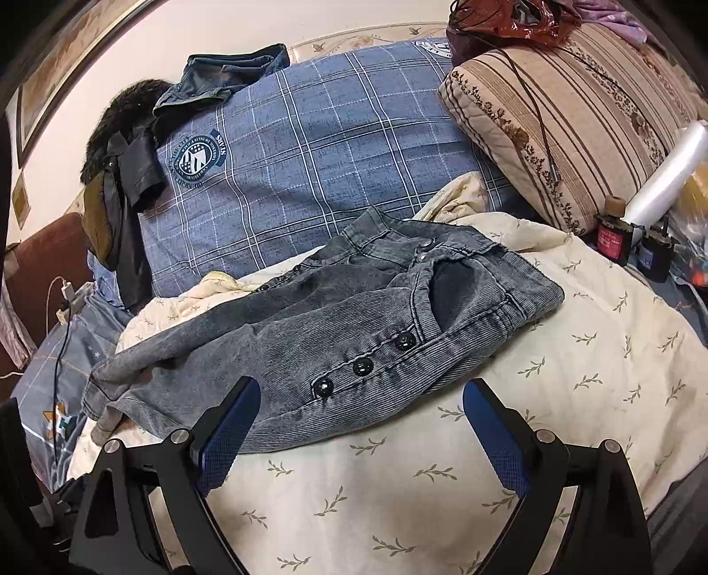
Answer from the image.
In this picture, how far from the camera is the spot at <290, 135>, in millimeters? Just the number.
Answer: 440
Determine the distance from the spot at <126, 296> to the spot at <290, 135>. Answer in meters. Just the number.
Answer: 0.540
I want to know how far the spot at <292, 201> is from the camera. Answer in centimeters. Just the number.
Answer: 46.5
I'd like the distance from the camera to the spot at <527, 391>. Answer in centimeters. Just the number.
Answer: 16.9
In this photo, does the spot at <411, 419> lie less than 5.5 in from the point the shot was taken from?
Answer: no
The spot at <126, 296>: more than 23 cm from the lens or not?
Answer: yes
